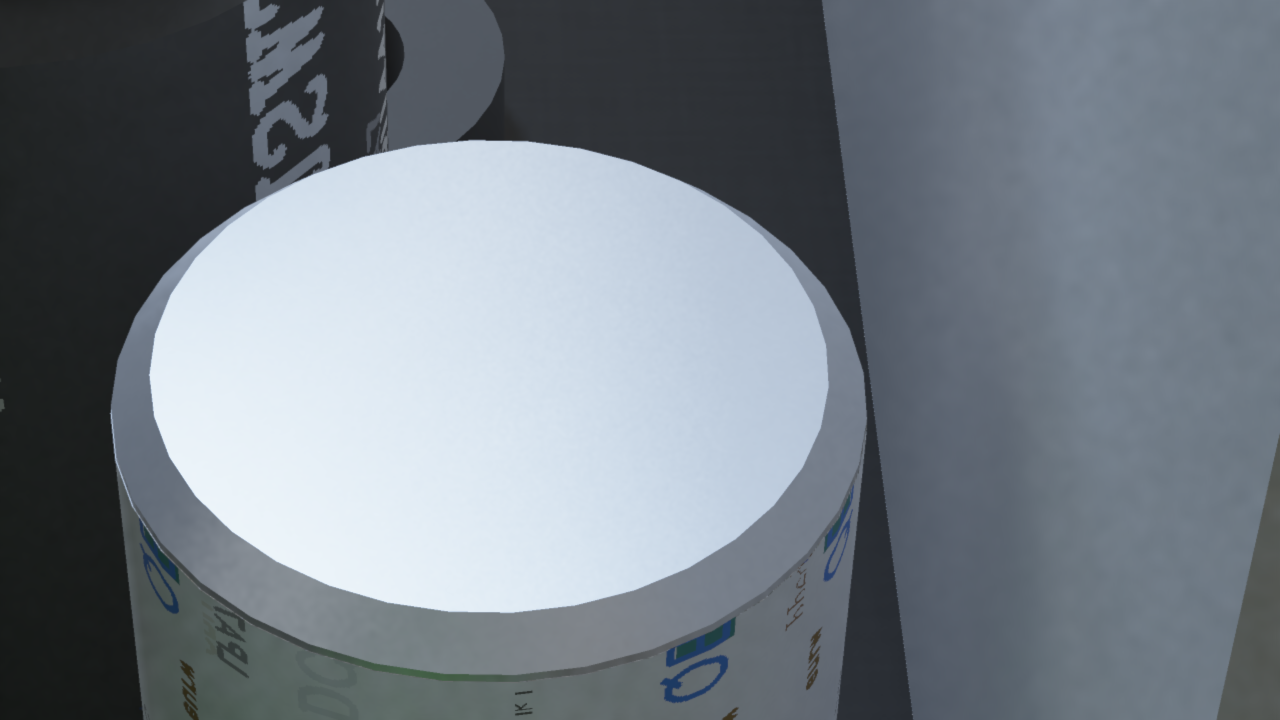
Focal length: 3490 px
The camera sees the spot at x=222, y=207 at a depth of 38.4 cm.
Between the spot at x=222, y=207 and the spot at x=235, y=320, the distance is 4.4 cm.
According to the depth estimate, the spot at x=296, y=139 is 38.8 cm from the camera.
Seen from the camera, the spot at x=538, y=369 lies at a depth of 33.9 cm.
